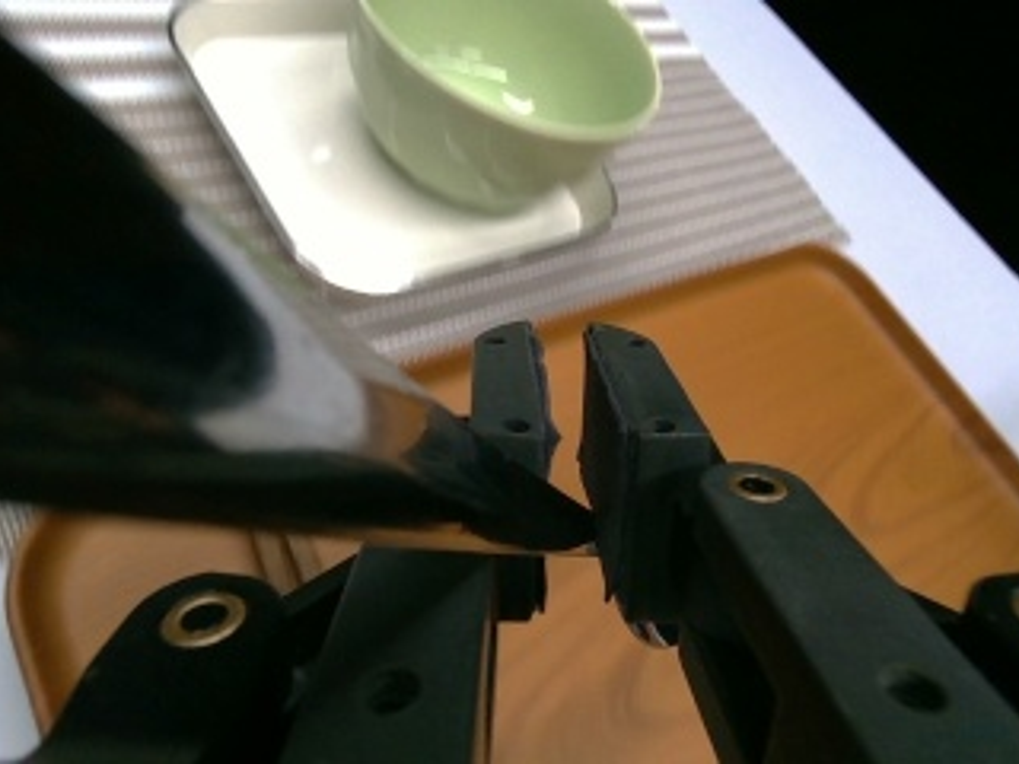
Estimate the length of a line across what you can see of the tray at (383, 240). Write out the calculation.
Real size ≈ 15.0 cm
Edge pixels: (173, 35), (511, 257)
Apparent size = √((511 − 173)² + (257 − 35)²) = 404 px
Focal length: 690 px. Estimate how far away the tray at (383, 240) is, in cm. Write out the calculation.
Depth = focal length × real size / apparent size = 690 × 15.0 / 404 = 25.6 cm
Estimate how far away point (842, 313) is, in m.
0.351
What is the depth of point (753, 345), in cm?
30.9
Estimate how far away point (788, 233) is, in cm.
37.3
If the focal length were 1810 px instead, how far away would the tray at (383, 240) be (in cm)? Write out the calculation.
Depth = focal length × real size / apparent size = 1810 × 15.0 / 404 = 67.2 cm
